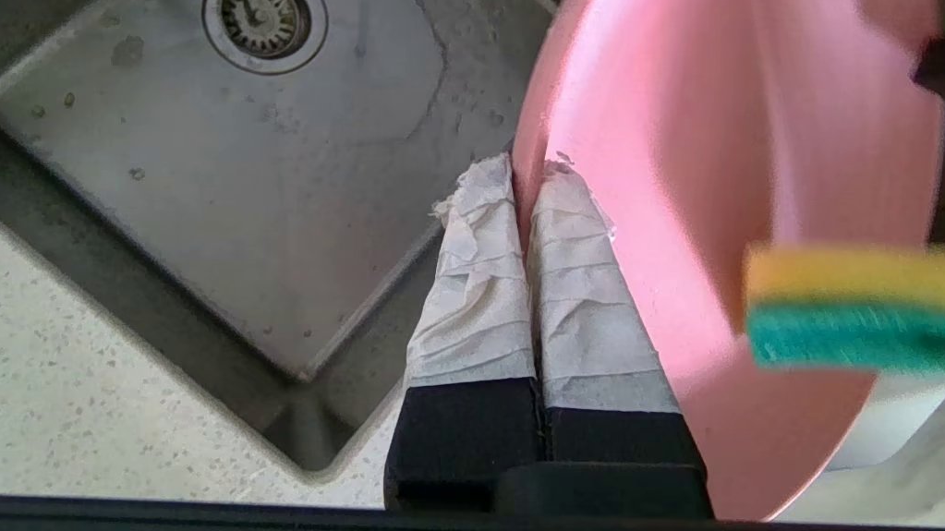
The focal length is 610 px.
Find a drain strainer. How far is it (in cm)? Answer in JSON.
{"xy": [264, 12], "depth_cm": 59.8}
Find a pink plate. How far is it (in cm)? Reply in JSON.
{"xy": [736, 114], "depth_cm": 21.8}
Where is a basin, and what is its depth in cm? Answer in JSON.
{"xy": [219, 160], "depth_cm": 56.3}
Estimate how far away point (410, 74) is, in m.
0.623
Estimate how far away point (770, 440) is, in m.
0.216
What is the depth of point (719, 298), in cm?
22.3
